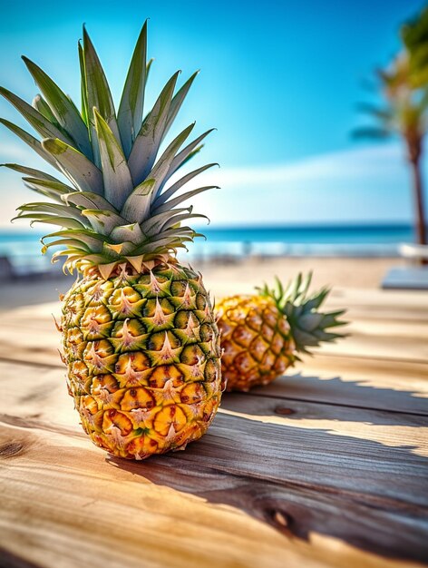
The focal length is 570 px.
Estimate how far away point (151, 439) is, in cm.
48.9
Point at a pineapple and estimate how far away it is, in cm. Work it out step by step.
Pixel: (271, 331)
Opposite edges: (221, 363), (328, 291)
Size in pixels = √((328 − 221)² + (363 − 291)²) = 129 px
True size ≈ 14.8 cm
Distance = focal length × true size ÷ size in pixels = 570 × 14.8 ÷ 129 = 65.4 cm
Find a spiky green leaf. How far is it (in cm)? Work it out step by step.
Pixel: (132, 94)
Opposite edges: (125, 154), (145, 22)
Size in pixels = √((145 − 125)² + (154 − 22)²) = 134 px
True size ≈ 12.4 cm
Distance = focal length × true size ÷ size in pixels = 570 × 12.4 ÷ 134 = 52.7 cm
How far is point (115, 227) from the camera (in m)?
0.519
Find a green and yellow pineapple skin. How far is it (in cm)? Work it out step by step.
Pixel: (141, 359)
Opposite edges: (131, 270), (154, 452)
Size in pixels = √((154 − 131)² + (452 − 270)²) = 183 px
True size ≈ 15.7 cm
Distance = focal length × true size ÷ size in pixels = 570 × 15.7 ÷ 183 = 48.9 cm
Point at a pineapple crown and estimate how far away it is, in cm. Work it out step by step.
Pixel: (305, 312)
Opposite edges: (276, 277), (330, 340)
Size in pixels = √((330 − 276)² + (340 − 277)²) = 83 px
True size ≈ 10.5 cm
Distance = focal length × true size ÷ size in pixels = 570 × 10.5 ÷ 83 = 72.1 cm
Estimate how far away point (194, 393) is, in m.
0.496
